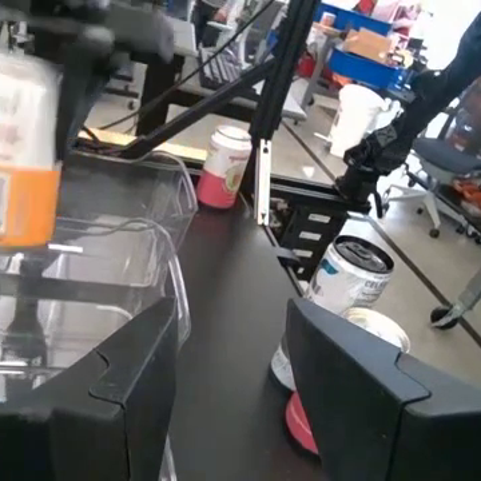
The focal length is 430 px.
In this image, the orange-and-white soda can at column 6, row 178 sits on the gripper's left.
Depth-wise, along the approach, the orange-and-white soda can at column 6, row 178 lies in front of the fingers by 0.177m.
